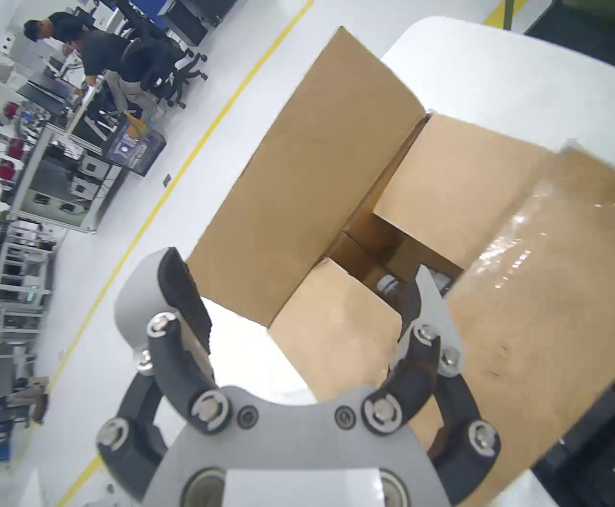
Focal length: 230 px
1. Between the point at column 259, row 131 and the point at column 250, row 101, how far is it?
a) 38 cm
b) 22 cm
c) 13 cm
a
2. Between the point at column 450, row 249 and the point at column 274, row 224, how far is it?
a) 26 cm
b) 17 cm
c) 38 cm
d) 56 cm
b
3. Between the point at column 249, row 34 and the point at column 232, row 346, how far is it?
a) 281 cm
b) 129 cm
a
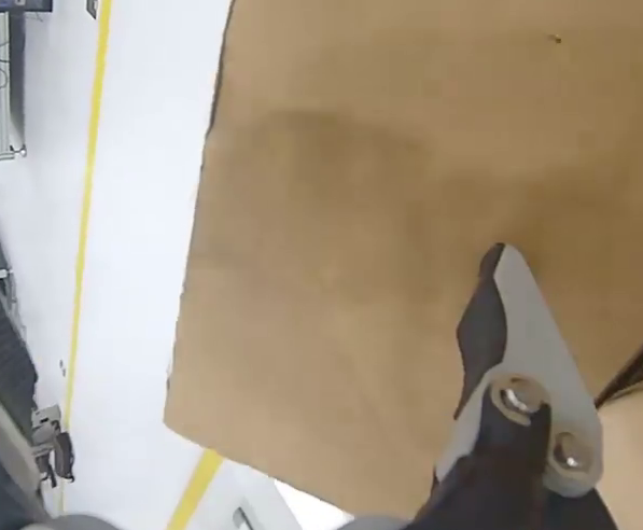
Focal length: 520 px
4. Between the point at column 534, row 387 and the point at column 86, row 434, how far is it?
a) 381 cm
b) 257 cm
c) 173 cm
a
5. Between the point at column 27, row 518 and the point at column 112, row 347, how far is it?
a) 284 cm
b) 165 cm
a
6. Between the point at column 140, row 391 and the point at column 228, row 314, how far is it?
a) 177 cm
b) 544 cm
c) 374 cm
d) 257 cm
d
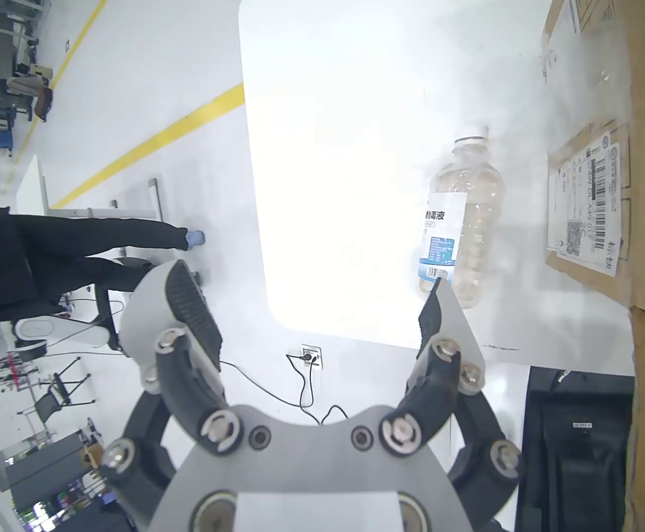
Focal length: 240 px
7. Between the point at column 105, row 337 and the point at column 387, row 92, how far is it?
a) 206 cm
b) 313 cm
a
8. Between the point at column 182, row 254 and the point at column 535, row 47, how far is it?
a) 63 cm
b) 178 cm
c) 299 cm
d) 106 cm
b
9. Between the point at column 94, row 377 and the point at column 283, row 69, how far is it?
a) 985 cm
b) 434 cm
c) 654 cm
b
